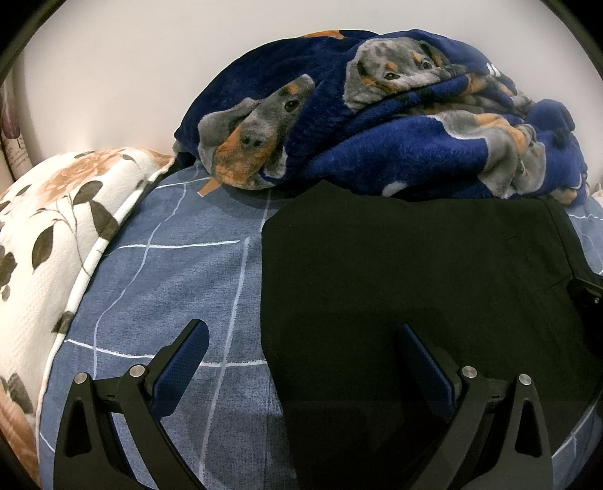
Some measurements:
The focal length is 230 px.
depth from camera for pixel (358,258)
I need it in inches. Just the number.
5.2
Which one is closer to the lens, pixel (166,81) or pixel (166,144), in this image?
pixel (166,81)
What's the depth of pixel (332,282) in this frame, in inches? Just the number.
4.9
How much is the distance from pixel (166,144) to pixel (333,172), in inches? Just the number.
13.9
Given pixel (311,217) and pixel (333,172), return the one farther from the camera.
pixel (333,172)
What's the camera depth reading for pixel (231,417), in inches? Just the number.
4.0
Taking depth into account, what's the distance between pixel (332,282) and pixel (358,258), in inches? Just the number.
0.9
